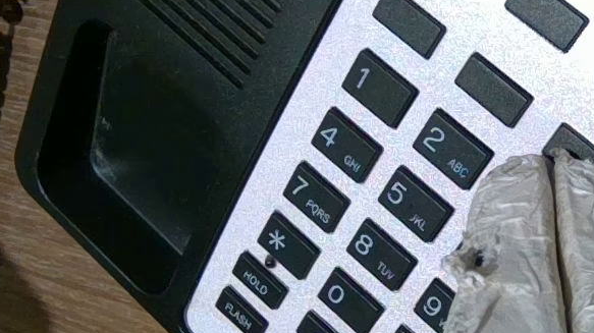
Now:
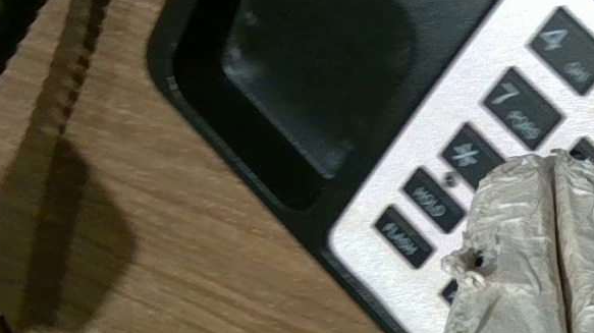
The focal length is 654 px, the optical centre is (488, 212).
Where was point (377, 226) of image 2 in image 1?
[219, 305]
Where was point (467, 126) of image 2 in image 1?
[275, 214]
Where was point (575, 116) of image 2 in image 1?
[357, 201]
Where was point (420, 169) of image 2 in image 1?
[245, 253]
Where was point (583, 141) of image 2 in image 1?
[368, 221]
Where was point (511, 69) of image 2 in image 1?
[302, 163]
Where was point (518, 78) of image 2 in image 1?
[308, 171]
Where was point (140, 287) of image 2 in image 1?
out of view
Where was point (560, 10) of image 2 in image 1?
[331, 111]
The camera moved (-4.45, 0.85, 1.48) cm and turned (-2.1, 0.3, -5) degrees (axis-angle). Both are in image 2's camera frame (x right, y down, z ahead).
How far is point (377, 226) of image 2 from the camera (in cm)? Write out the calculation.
Same point in image 1: (219, 305)
Lens distortion: small
With the camera's turn undone = (219, 305) rotated by (2.1, -0.3, 5) degrees = (210, 257)
Parallax in x = 210 - 377 = -167 px
Pixels from centre = 210 - 488 = -278 px
Depth = (focal length * move right - pixels from centre * move ahead) / parallax = (654 * (-4.45) - (-278) * 1.48) / (-167) = (-2910.3 - (-411.44)) / (-167) = -2498.86 / (-167) = 15.0 cm
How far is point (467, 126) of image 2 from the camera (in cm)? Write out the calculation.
Same point in image 1: (275, 214)
Lens distortion: small
With the camera's turn undone = (275, 214) rotated by (2.1, -0.3, 5) degrees = (273, 171)
Parallax in x = 273 - 467 = -194 px
Pixels from centre = 273 - 488 = -215 px
Depth = (focal length * move right - pixels from centre * move ahead) / parallax = (654 * (-4.45) - (-215) * 1.48) / (-194) = (-2910.3 - (-318.2)) / (-194) = -2592.1 / (-194) = 13.4 cm
